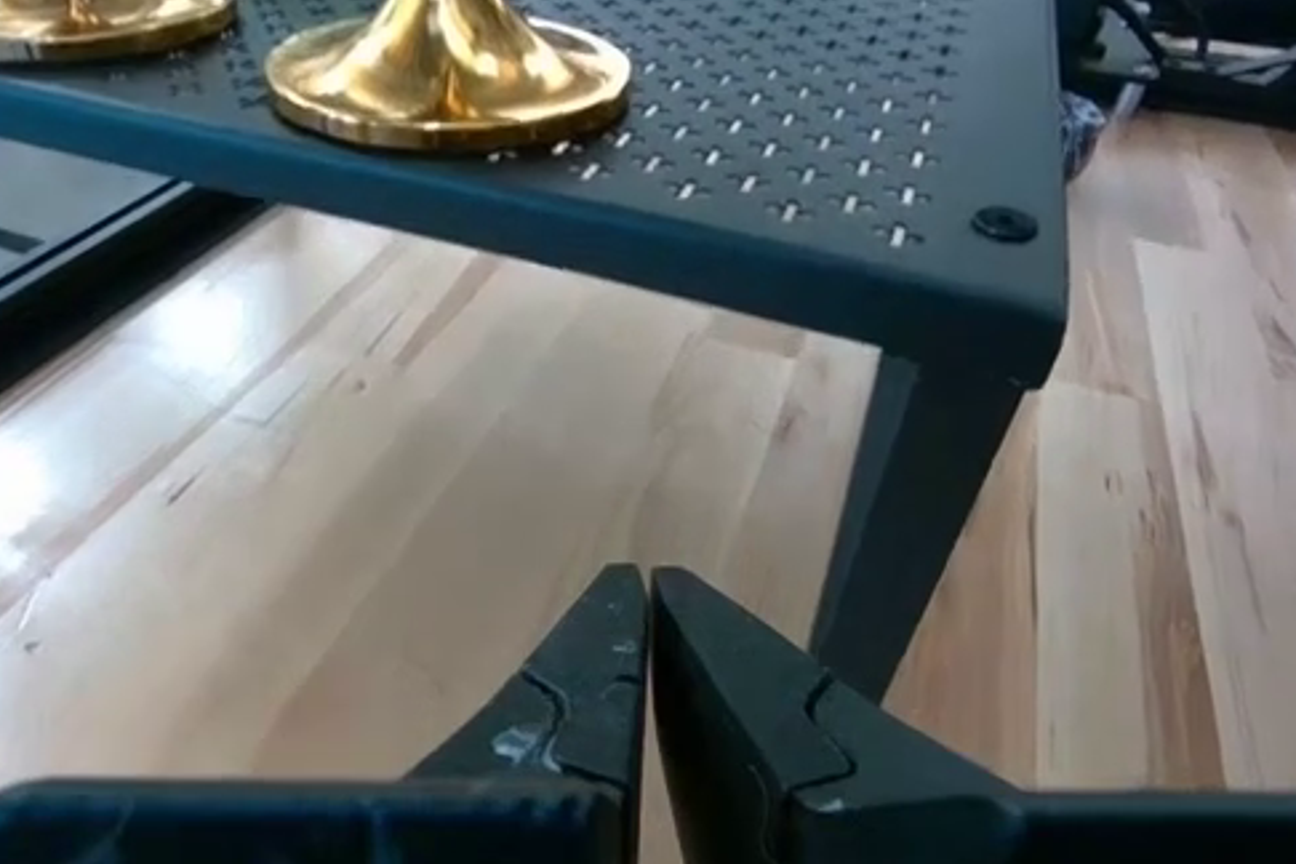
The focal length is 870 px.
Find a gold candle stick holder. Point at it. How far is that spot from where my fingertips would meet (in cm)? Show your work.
Where the fingertips would meet: at (648, 626), depth ≈ 11.0 cm
Gold candle stick holder: at (446, 76), depth ≈ 13.7 cm
Forward = object depth - fingertip depth = 13.7 - 11.0 = 2.7 cm
Right of the fingertips ≈ -2.9 cm
Down from the fingertips ≈ -8.2 cm
Straight-line distance = √(forward² + right² + down²) = √(2.7² + (-2.9)² + (-8.2)²) = 9.1 cm
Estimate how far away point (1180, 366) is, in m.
0.34
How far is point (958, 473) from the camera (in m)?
0.13
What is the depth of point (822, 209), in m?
0.13
